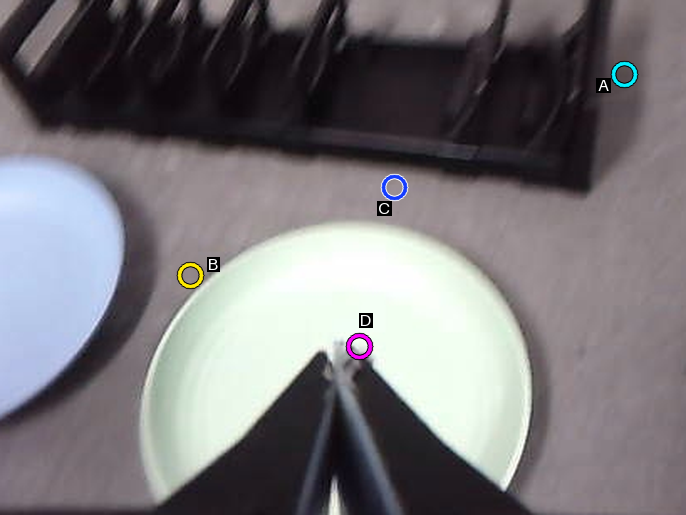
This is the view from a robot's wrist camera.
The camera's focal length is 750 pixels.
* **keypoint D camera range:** 42.8 cm.
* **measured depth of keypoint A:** 50.4 cm.
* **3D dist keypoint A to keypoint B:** 31.6 cm.
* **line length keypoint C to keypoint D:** 11.4 cm.
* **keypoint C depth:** 48.6 cm.
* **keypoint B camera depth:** 47.4 cm.
